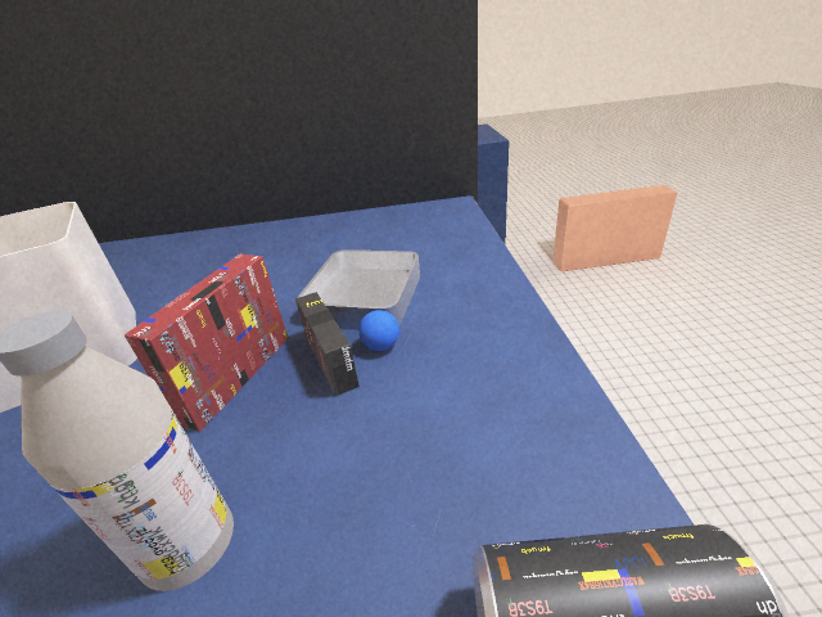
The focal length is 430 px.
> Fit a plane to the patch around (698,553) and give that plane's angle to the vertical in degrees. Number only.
74
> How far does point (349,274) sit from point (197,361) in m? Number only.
0.245
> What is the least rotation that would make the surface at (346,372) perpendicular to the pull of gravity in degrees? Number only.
90
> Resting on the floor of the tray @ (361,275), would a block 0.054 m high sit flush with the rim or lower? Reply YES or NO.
NO
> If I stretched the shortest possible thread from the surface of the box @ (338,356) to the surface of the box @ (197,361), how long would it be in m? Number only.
0.020
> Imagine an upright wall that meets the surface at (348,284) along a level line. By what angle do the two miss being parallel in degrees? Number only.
90
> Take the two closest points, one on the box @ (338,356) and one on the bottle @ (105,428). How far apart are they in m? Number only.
0.117
